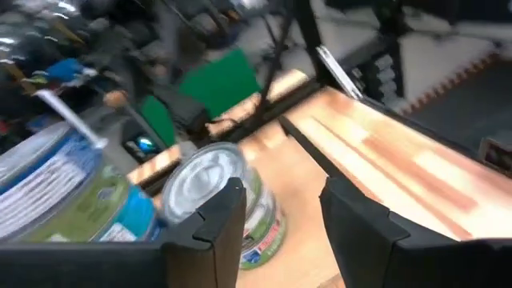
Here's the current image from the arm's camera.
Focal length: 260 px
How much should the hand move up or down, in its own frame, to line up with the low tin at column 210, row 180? It's 5.1 cm down.
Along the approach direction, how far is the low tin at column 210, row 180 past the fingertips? Around 10.9 cm forward.
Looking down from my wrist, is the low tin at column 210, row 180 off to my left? Yes
